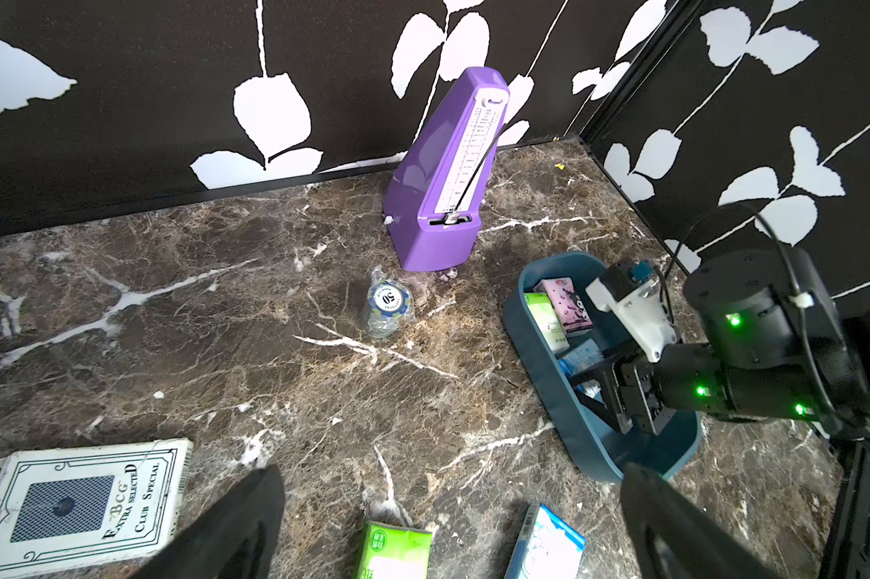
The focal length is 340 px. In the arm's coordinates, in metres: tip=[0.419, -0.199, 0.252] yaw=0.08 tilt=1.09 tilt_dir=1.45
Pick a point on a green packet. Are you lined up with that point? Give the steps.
Green packet: at (391, 570)
Spot straight below the gripper: (357, 515)
Error right in the picture ≈ 0.027 m
Error up in the picture ≈ -0.032 m
Picture right, in the arm's axes = (cos(yaw), sin(yaw)) = (cos(0.08), sin(0.08)) = (0.997, 0.080)
Picture up, in the arm's axes = (-sin(yaw), cos(yaw)) = (-0.080, 0.997)
Move = error right * picture right + error up * picture up = 0.027 * (0.997, 0.080) + (-0.032) * (-0.080, 0.997) = (0.029, -0.030) m
New position = tip + move = (0.419, -0.199) + (0.029, -0.030) = (0.448, -0.229) m
Distance to move = sqrt(0.029^2 + (-0.030)^2) = 0.042 m
Lined up (within 0.02 m)? 0.042 >= 0.02, so no
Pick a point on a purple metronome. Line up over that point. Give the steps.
Purple metronome: at (431, 204)
Spot straight below the gripper: (357, 515)
Error right in the picture ≈ 0.026 m
Error up in the picture ≈ 0.259 m
Picture right, in the arm's axes = (cos(yaw), sin(yaw)) = (cos(0.08), sin(0.08)) = (0.997, 0.080)
Picture up, in the arm's axes = (-sin(yaw), cos(yaw)) = (-0.080, 0.997)
Move = error right * picture right + error up * picture up = 0.026 * (0.997, 0.080) + 0.259 * (-0.080, 0.997) = (0.005, 0.260) m
New position = tip + move = (0.419, -0.199) + (0.005, 0.260) = (0.424, 0.061) m
Distance to move = sqrt(0.005^2 + 0.260^2) = 0.260 m
Lined up already (within 0.02 m)? 0.260 >= 0.02, so no
